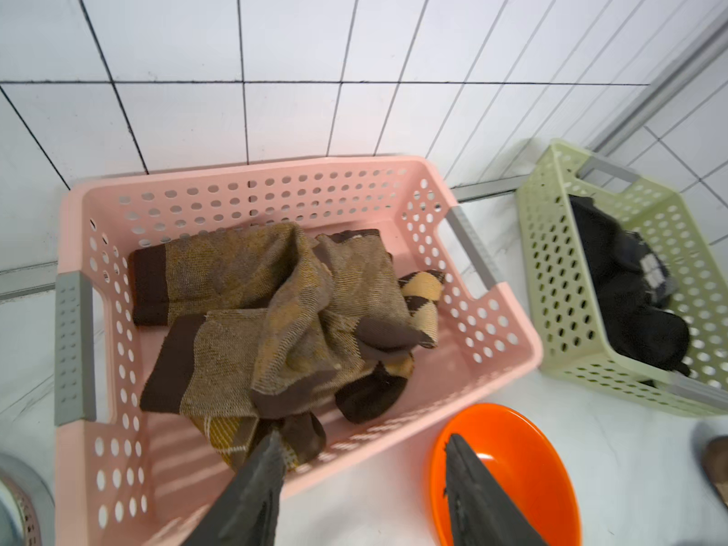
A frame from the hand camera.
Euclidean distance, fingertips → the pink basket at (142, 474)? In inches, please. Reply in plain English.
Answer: Straight-line range from the fingertips to the pink basket: 6.7 in.
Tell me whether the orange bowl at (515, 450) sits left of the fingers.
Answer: No
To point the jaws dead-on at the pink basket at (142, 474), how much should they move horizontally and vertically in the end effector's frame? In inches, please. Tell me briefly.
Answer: You'd move 5.1 in left and 3.9 in down.
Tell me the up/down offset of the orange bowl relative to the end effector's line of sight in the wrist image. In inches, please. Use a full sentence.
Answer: In the eye-in-hand camera, the up/down gap between the gripper's aim and the orange bowl is 5.3 in down.
